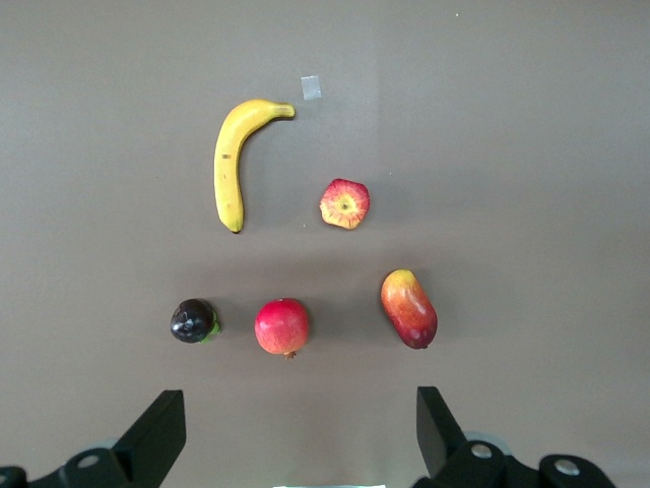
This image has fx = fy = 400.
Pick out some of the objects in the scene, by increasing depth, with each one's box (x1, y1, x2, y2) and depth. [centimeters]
1. red apple: [320, 179, 370, 230], 50.7 cm
2. yellow banana: [214, 99, 295, 233], 51.5 cm
3. red apple: [255, 298, 309, 359], 53.8 cm
4. red apple: [381, 269, 438, 349], 54.7 cm

